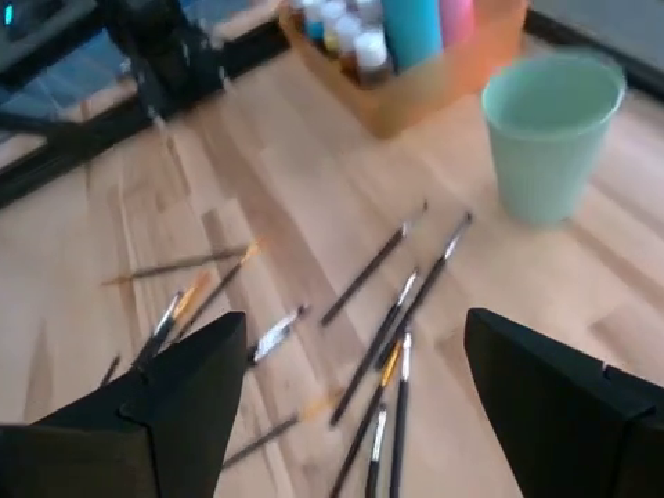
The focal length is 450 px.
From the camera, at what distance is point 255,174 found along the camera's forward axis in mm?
492

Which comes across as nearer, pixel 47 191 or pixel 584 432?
pixel 584 432

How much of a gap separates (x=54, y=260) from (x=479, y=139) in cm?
48.4

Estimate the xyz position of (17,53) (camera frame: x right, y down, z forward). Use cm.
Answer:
(-56.1, -34.9, 77.3)

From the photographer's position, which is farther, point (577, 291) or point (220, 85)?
point (220, 85)

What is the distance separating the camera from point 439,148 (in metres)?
0.435

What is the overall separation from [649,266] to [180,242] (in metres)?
0.408

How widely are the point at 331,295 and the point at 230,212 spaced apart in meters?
0.162

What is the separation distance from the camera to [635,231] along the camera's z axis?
0.331 m

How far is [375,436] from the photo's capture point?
0.980 ft

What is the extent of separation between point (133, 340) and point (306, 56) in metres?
0.377

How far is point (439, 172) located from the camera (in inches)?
16.48

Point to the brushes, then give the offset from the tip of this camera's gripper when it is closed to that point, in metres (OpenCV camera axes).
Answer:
[389, 321], offset (0.036, 0.037, 0.234)

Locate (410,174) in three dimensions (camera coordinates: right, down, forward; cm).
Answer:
(7.4, -7.0, 42.7)

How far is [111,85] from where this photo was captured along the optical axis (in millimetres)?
725

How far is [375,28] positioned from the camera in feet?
1.447

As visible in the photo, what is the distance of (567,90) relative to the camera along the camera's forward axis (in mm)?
315

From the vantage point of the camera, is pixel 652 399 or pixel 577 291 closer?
pixel 652 399
